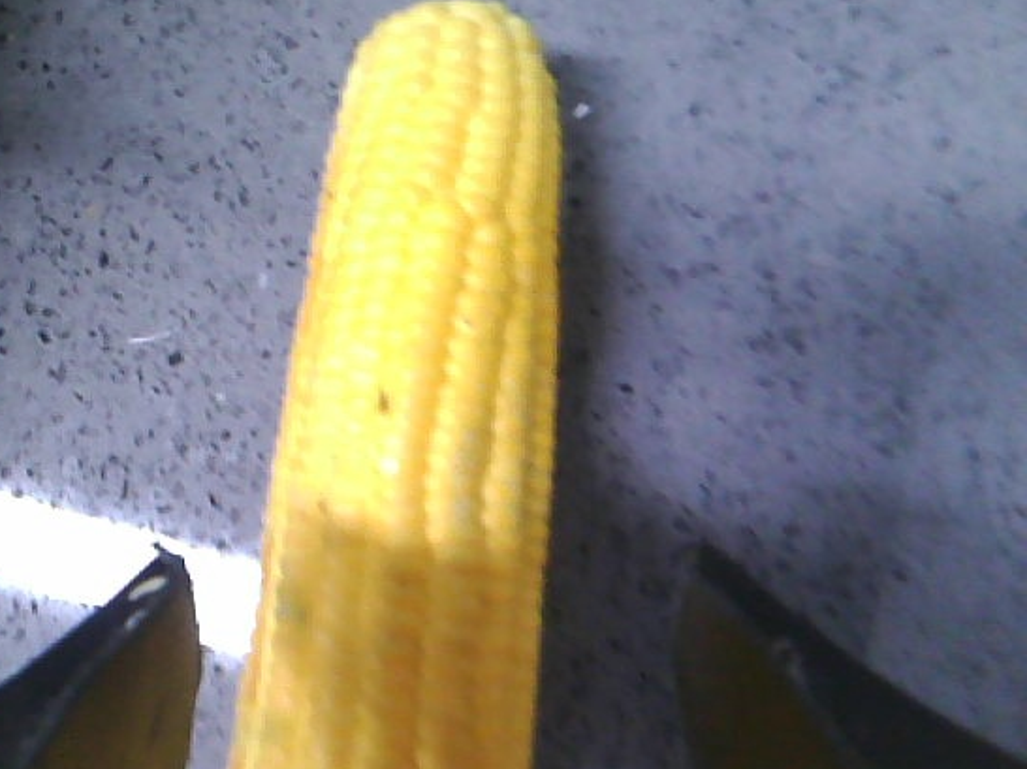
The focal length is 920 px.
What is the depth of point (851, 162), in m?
0.187
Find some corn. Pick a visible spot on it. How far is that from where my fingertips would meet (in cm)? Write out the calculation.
Where the fingertips would meet: at (437, 614), depth ≈ 11.7 cm
Corn: at (416, 423), depth ≈ 14.1 cm
Ahead = object depth − fingertip depth = 14.1 − 11.7 = 2.4 cm
Right of the fingertips ≈ -0.3 cm
Down from the fingertips ≈ -2.3 cm
Distance = √(ahead² + right² + down²) = √(2.4² + (-0.3)² + (-2.3)²) = 3.3 cm
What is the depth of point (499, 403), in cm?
14.5
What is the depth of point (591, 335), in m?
0.188
